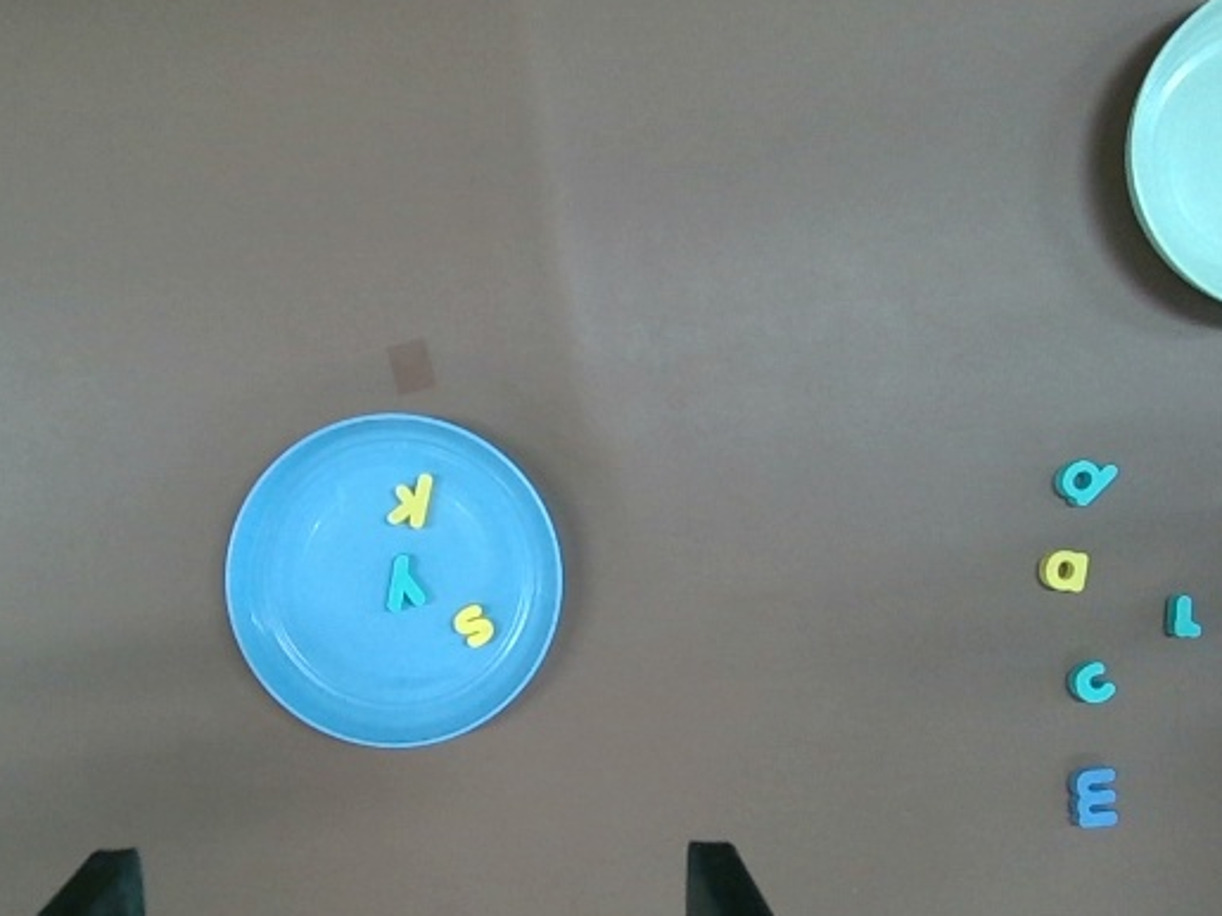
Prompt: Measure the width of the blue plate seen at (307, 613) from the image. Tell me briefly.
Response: The span of the blue plate seen at (307, 613) from edge to edge is 20 cm.

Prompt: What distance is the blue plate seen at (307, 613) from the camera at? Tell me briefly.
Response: The blue plate seen at (307, 613) sits 56 cm from the camera.

